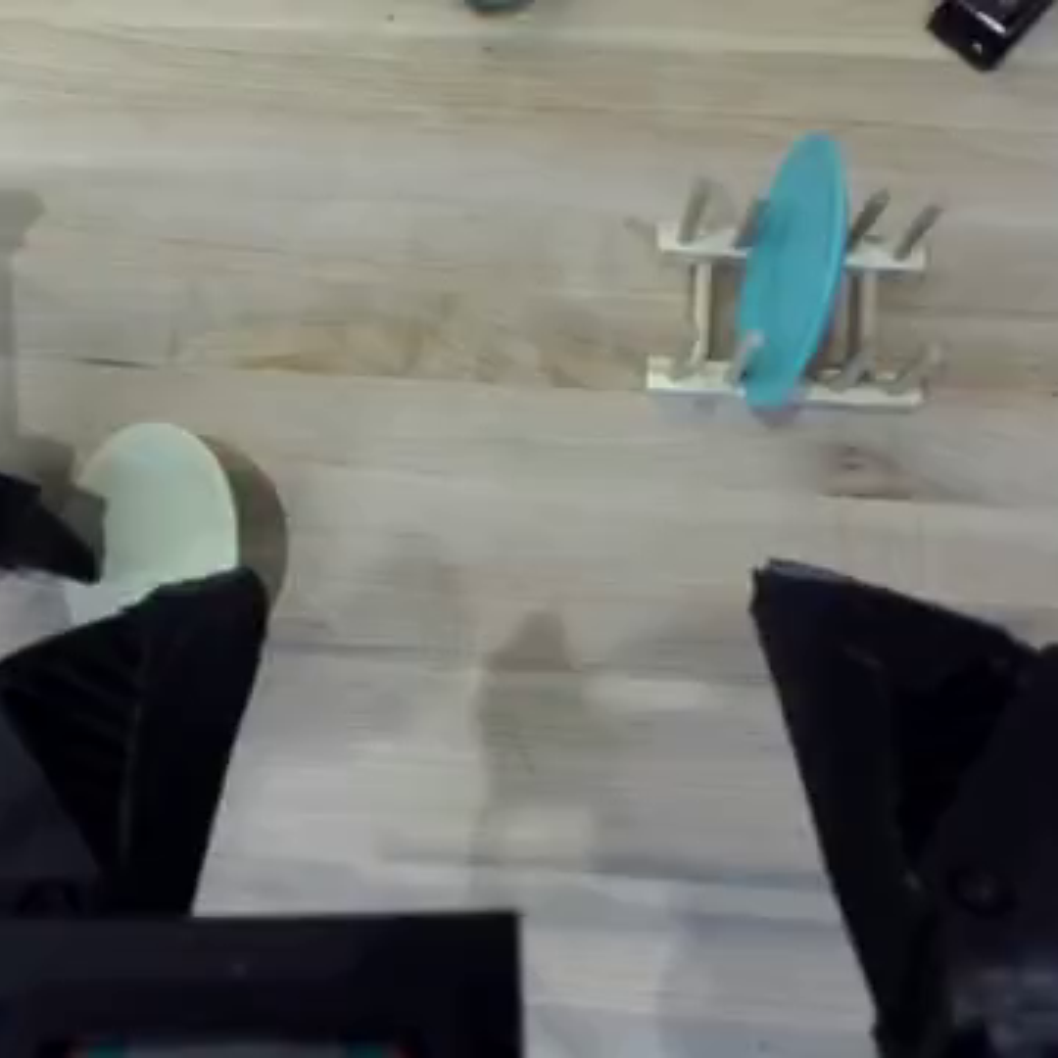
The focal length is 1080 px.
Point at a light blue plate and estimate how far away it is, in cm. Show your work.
Location: (797, 251)
Edge pixels: (767, 406), (821, 135)
Span in the image = sqrt((821 - 767)**2 + (406 - 135)**2) = 276 px
Real span ~ 11.0 cm
Distance from the camera = focal length * real span / span in the image = 1080 * 11.0 / 276 = 43.0 cm
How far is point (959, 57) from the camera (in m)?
0.539
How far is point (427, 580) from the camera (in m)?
0.510
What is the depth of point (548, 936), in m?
0.482
